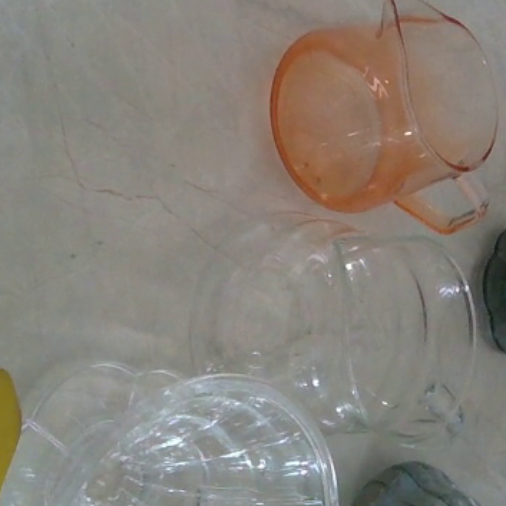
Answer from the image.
The estimated depth of the orange jug at <361, 146> from the camera is 0.34 meters.
The lateral move that lines the hand up with the orange jug at <361, 146> is 0.04 meters to the right.
